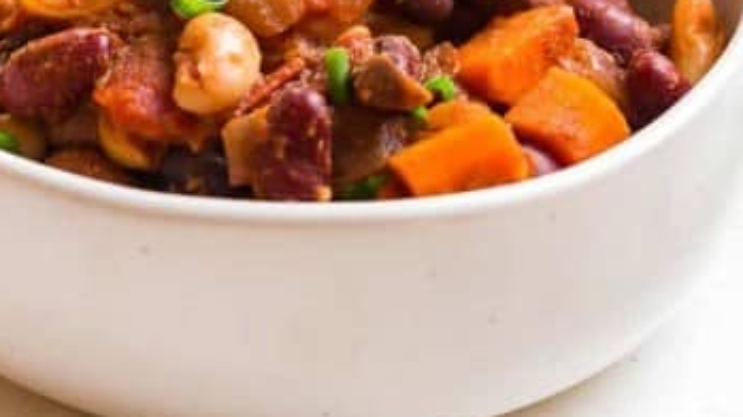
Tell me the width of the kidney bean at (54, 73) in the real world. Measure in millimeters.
11mm
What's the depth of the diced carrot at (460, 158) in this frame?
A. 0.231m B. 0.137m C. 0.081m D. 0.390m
D.
